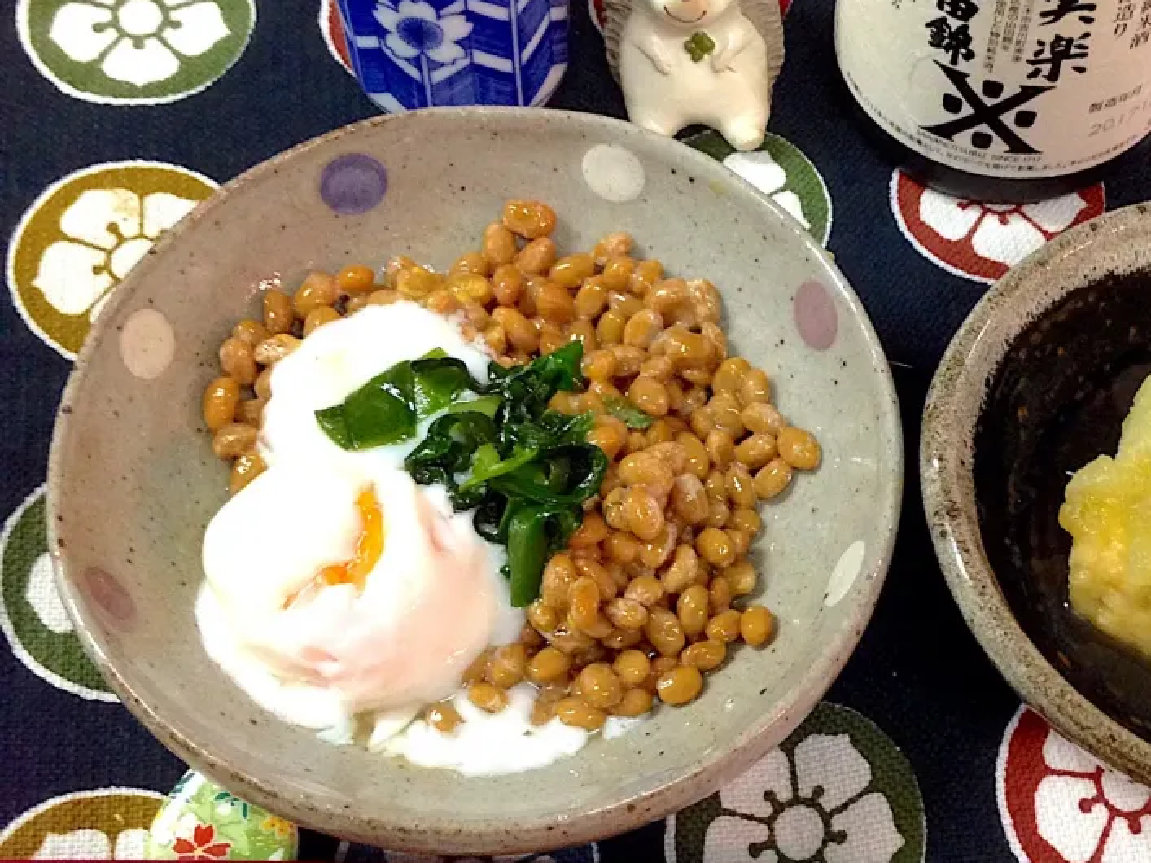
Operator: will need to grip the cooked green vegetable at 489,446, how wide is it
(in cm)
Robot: Best guess: 3 cm.
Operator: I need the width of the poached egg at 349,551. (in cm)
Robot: Somewhere near 5 cm.
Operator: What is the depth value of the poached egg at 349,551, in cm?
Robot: That's 34 cm.
